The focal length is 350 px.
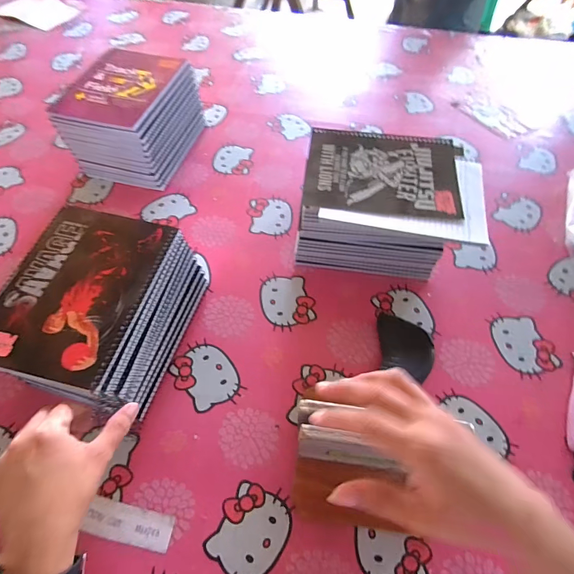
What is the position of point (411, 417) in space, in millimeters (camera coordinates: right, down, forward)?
(79, 83, 225)

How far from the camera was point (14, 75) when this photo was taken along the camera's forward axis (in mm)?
796

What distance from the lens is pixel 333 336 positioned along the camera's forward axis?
1.552 ft

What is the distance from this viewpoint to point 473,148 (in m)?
0.661

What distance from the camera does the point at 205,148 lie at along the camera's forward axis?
0.666 meters

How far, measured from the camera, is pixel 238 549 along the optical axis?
356 mm

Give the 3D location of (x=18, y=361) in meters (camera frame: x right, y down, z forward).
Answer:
(-0.257, 0.071, 0.337)

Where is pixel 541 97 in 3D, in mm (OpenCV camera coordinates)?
(533, -397, 739)

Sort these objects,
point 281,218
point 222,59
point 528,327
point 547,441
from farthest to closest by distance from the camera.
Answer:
point 222,59 > point 281,218 > point 528,327 > point 547,441

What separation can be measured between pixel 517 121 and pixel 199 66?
699mm

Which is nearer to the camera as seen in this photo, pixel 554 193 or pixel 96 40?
pixel 554 193

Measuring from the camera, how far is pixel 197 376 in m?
0.445

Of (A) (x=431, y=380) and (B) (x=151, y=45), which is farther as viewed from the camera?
(B) (x=151, y=45)

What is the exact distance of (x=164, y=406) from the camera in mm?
421

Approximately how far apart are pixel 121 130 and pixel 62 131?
0.368ft

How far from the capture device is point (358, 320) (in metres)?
0.483

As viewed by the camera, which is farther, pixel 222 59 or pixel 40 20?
pixel 40 20

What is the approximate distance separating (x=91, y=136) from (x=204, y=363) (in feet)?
1.319

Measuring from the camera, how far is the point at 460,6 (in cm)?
130.1

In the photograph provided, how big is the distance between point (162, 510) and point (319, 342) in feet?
0.842

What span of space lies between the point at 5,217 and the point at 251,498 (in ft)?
1.892

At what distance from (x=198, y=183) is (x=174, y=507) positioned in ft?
1.586

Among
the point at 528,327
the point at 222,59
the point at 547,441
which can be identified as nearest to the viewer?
the point at 547,441
